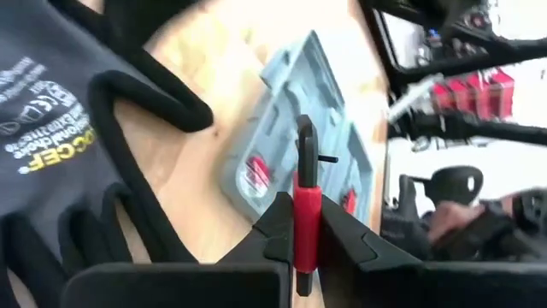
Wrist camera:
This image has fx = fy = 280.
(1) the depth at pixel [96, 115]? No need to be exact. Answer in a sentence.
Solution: Pixel [96, 115] is at a depth of 0.13 metres.
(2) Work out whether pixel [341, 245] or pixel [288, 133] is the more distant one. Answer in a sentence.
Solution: Between pixel [341, 245] and pixel [288, 133], the more distant from the lens is pixel [288, 133].
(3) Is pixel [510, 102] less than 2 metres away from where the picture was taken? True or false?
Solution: False.
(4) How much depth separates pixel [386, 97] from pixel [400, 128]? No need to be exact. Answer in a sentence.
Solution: How much farther pixel [400, 128] is than pixel [386, 97] from the camera: 0.17 metres.
